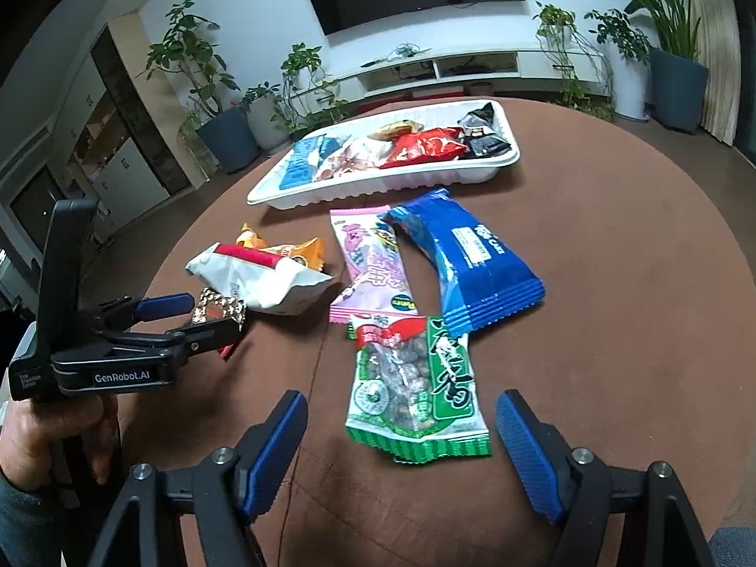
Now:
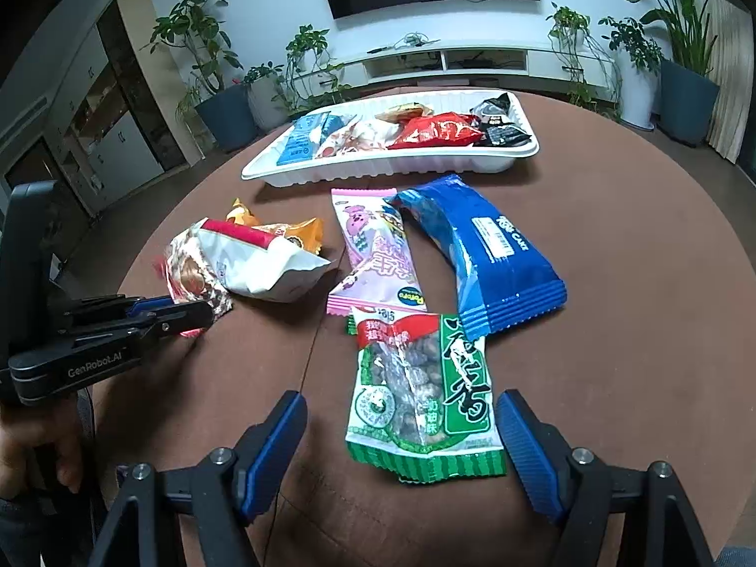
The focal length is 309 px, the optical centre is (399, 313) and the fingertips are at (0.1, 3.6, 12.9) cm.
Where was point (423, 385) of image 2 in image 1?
[414, 379]
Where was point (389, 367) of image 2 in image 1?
[383, 364]
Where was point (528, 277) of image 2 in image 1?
[505, 278]
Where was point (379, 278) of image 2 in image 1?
[374, 289]
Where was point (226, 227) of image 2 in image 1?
[237, 250]
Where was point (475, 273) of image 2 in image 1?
[455, 278]
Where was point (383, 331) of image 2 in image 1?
[378, 334]
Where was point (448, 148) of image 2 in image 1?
[434, 163]
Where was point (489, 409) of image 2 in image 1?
[472, 397]
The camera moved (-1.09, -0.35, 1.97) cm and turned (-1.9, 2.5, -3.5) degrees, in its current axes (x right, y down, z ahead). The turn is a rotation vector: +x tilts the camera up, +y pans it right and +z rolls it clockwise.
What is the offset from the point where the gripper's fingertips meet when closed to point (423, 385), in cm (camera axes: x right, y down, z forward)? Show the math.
Same point in image 1: (414, 379)
Lens distortion: small
With the camera's turn undone = (414, 379) rotated by (1.9, -2.5, 3.5) degrees = (397, 369)
Shift in x = 397 - 423 = -26 px
Pixels from centre = 397 - 399 = -2 px
Depth = (focal length * move right - pixels from centre * move ahead) / shift = (309 * (-1.09) - (-2) * 1.97) / (-26) = (-336.81 - (-3.94)) / (-26) = -332.87 / (-26) = 12.8 cm
Right of the camera = (x - centre x) * depth / focal length = (423 - 399) * 12.8 / 309 = 1.0 cm
Down from the camera = (y - centre y) * depth / focal length = (385 - 313) * 12.8 / 309 = 3.0 cm
From the fingertips = (right, down, depth) - fingertips = (1.0, 3.0, 12.8) - (0.1, 3.6, 12.9) = (0.9, -0.6, -0.1) cm
Between the fingers? yes
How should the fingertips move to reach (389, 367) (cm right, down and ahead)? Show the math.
Same point in image 1: (383, 364)
Lens distortion: small
With the camera's turn undone = (383, 364) rotated by (1.9, -2.5, 3.5) degrees = (367, 352)
Shift in x = 367 - 389 = -22 px
Pixels from centre = 367 - 399 = -32 px
Depth = (focal length * move right - pixels from centre * move ahead) / shift = (309 * (-1.09) - (-32) * 1.97) / (-22) = (-336.81 - (-63.04)) / (-22) = -273.77 / (-22) = 12.4 cm
Right of the camera = (x - centre x) * depth / focal length = (389 - 399) * 12.4 / 309 = -0.4 cm
Down from the camera = (y - centre y) * depth / focal length = (367 - 313) * 12.4 / 309 = 2.2 cm
From the fingertips = (right, down, depth) - fingertips = (-0.4, 2.2, 12.4) - (0.1, 3.6, 12.9) = (-0.5, -1.4, -0.5) cm
Between the fingers? maybe
